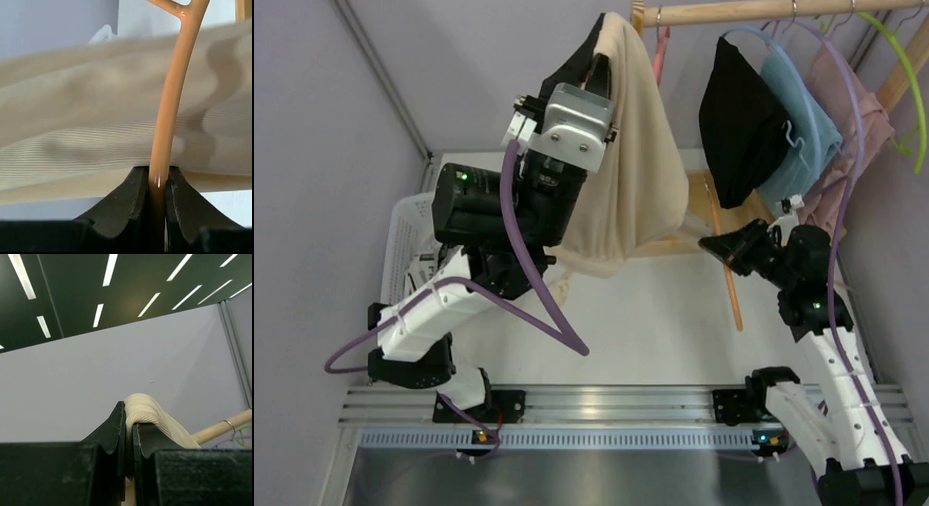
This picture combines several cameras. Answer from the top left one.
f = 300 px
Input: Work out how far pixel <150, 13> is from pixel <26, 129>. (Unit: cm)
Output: Approx. 58.8 cm
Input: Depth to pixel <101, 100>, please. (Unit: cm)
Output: Approx. 20.3 cm
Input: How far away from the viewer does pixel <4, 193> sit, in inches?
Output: Approx. 6.6 in
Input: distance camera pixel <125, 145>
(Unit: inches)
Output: Approx. 5.7 in
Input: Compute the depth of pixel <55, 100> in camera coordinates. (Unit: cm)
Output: Approx. 20.6 cm
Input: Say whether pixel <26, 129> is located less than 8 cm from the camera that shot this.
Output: No
